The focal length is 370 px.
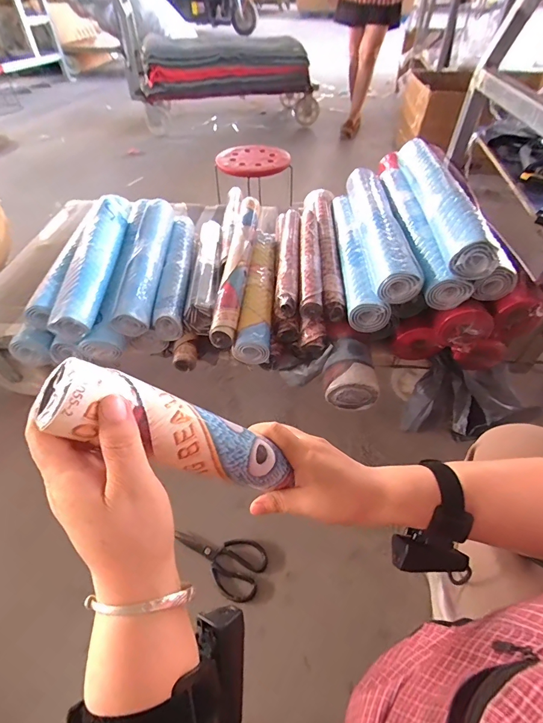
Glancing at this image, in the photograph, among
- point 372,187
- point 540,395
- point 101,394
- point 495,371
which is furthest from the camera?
point 540,395

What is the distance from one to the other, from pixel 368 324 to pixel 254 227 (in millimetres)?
422

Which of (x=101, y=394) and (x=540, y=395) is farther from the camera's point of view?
(x=540, y=395)

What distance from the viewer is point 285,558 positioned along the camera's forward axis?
0.79 metres

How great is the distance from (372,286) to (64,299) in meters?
0.59

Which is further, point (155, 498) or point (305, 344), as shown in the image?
point (305, 344)

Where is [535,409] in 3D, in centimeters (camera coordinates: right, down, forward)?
(54.8, 10.1, 76.1)

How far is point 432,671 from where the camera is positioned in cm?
29.0

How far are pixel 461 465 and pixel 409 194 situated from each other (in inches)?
26.57

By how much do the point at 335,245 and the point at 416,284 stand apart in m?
0.30

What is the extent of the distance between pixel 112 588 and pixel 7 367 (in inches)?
39.24

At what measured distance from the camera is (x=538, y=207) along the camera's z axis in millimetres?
1086

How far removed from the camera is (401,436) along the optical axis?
0.95 meters

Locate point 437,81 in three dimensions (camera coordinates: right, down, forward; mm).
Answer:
(980, -1655, 2168)

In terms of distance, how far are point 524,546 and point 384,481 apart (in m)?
0.14

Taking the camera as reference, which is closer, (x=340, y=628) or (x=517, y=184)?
(x=340, y=628)

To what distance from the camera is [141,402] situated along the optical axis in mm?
250

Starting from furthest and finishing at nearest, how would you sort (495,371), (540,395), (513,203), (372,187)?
1. (513,203)
2. (540,395)
3. (372,187)
4. (495,371)

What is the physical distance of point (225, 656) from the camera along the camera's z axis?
26.6cm

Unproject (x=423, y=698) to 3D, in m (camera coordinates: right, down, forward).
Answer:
(0.113, 0.250, 0.272)

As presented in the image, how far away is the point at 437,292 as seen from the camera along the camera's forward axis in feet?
2.10

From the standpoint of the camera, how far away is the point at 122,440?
0.726 feet

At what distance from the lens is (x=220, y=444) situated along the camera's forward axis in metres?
0.30
